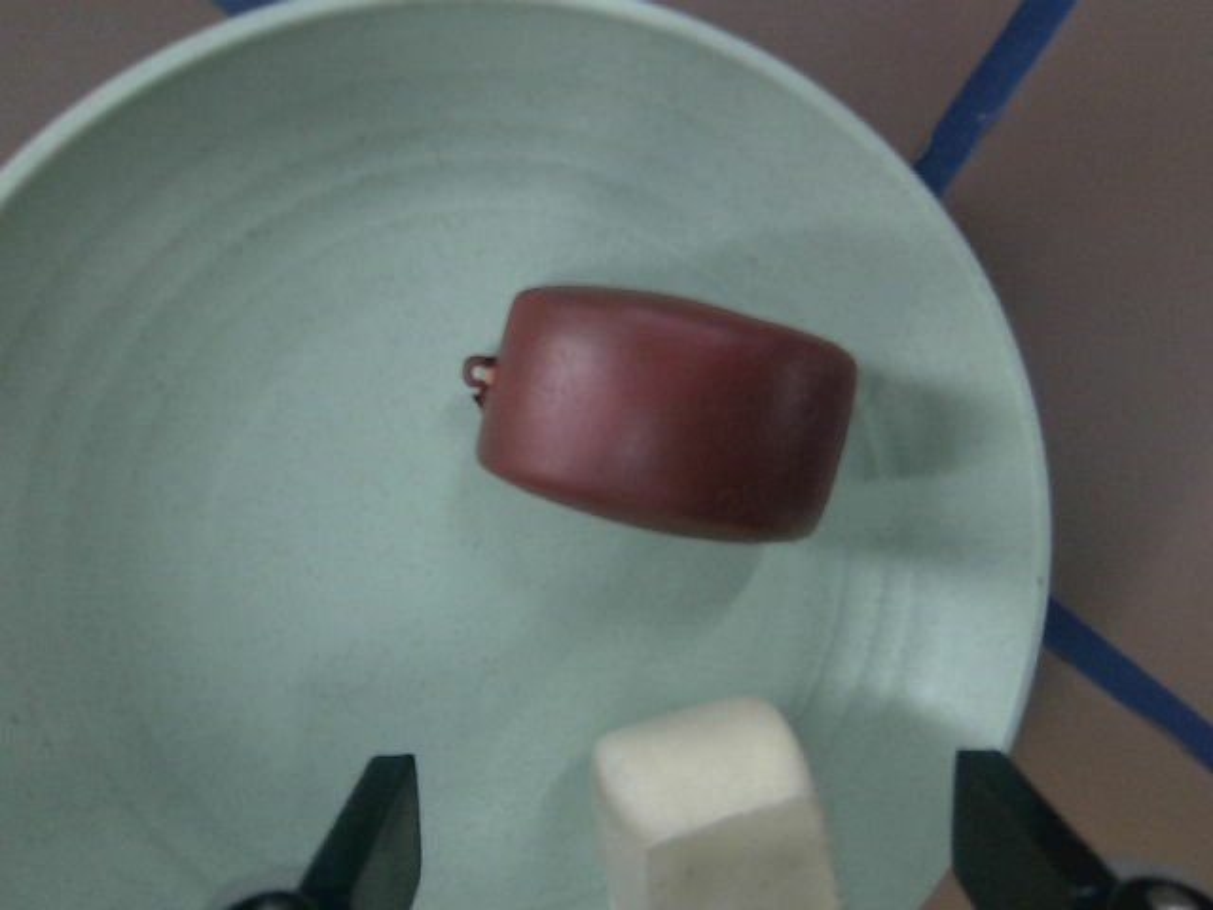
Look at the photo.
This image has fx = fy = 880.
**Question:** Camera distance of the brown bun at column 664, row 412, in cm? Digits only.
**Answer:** 12.9

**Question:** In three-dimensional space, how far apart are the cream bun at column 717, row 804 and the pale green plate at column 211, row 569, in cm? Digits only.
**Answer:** 9.4

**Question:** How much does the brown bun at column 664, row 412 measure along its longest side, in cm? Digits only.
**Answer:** 6.3

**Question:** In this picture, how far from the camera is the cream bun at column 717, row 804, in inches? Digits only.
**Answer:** 5.5

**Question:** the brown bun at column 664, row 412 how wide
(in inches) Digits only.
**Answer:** 1.4

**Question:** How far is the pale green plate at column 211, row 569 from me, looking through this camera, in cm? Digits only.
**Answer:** 15.1

